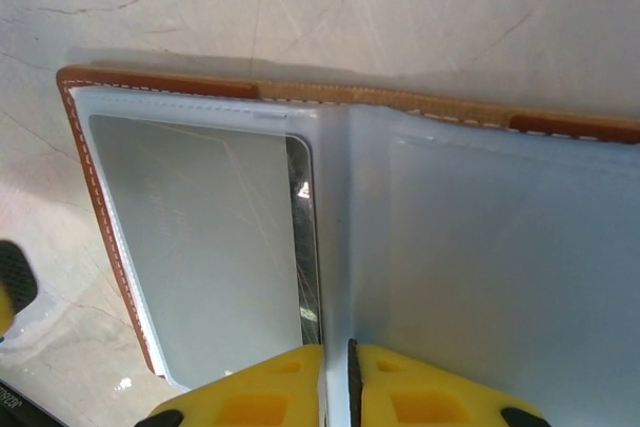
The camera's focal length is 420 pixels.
Q1. Sideways move to line up with the flat grey card at 200,229, please. Answer in a sentence.
A1. Relative to the jaws, the side-to-side position of the flat grey card at 200,229 is 0.031 metres to the left.

Q2. Q: Based on the wrist camera image, which vertical direction must the end effector shift to point directly at the flat grey card at 200,229? Answer in a sentence.
A2. To face the flat grey card at 200,229 head-on, the arm should shift in its camera frame up.

Q3. how far in front of the tool tip is the flat grey card at 200,229, along the approach
Answer in a sentence.
A3. The flat grey card at 200,229 lies ahead of the gripper tips, along the gripper axis, by 0.012 metres.

